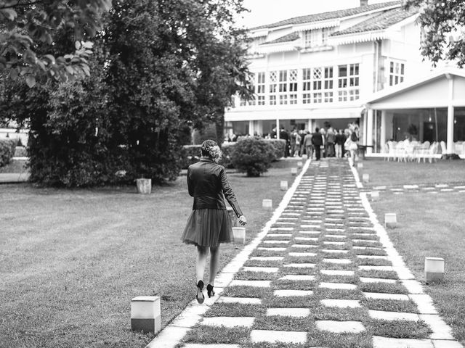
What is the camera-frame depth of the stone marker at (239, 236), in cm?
1078.9
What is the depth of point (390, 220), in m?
12.688
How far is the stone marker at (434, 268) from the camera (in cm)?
778.5
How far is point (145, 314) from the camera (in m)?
5.625
